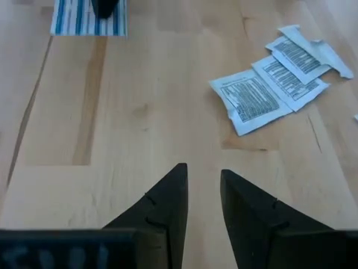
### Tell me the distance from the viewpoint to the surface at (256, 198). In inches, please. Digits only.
3.0

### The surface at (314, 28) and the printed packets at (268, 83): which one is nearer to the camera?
printed packets at (268, 83)

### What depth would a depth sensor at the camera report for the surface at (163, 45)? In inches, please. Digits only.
8.4

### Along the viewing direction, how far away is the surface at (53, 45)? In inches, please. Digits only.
7.7

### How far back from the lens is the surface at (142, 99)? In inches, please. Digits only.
7.1

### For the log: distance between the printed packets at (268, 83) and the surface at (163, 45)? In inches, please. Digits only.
3.8

